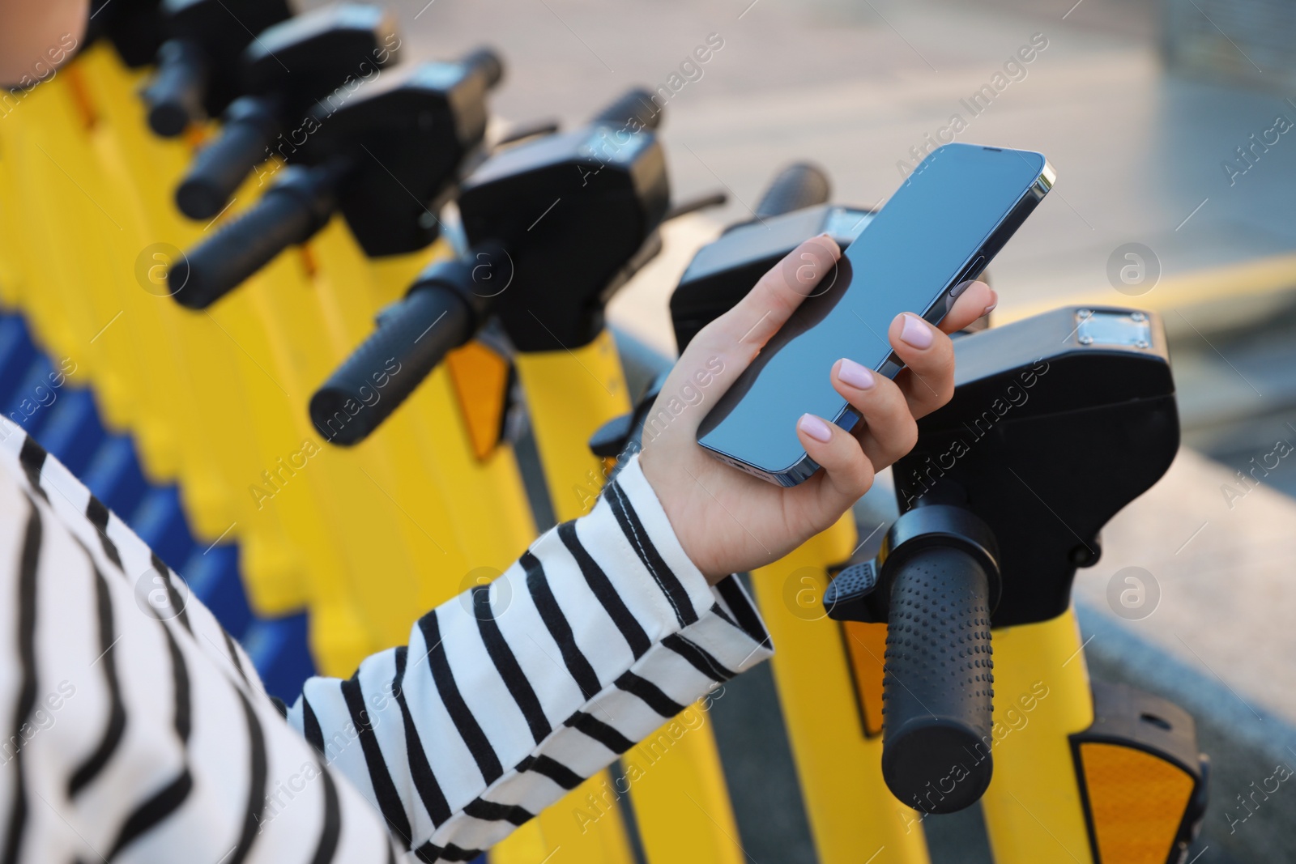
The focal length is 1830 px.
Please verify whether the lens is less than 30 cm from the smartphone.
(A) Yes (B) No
B
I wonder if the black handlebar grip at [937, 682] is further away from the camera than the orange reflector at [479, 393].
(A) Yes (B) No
B
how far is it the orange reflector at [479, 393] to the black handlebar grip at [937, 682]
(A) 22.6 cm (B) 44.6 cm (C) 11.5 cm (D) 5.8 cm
B
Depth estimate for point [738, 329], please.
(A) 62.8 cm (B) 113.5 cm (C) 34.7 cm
A
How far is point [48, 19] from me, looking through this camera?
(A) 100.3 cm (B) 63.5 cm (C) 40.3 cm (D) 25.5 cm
B
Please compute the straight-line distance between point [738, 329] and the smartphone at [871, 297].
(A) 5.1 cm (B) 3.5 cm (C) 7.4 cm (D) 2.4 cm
A
